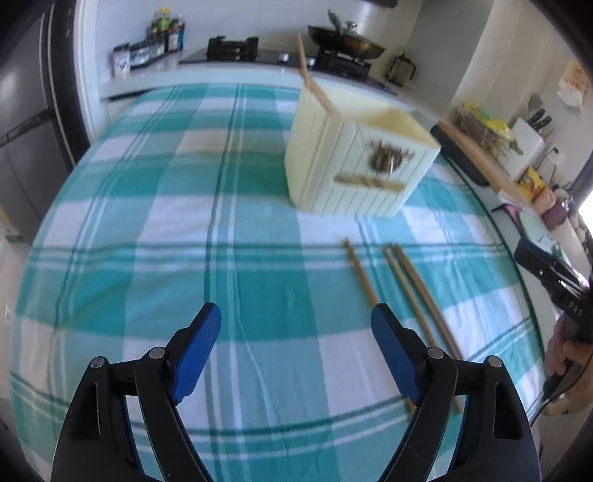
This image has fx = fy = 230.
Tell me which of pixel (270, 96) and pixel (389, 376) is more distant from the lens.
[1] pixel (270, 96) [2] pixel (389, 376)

[1]

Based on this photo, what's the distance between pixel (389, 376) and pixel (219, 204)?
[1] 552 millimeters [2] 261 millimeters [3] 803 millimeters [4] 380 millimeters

[2]

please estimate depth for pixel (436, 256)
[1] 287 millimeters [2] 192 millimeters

[1]

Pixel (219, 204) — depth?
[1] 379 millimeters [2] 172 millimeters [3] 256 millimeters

[3]

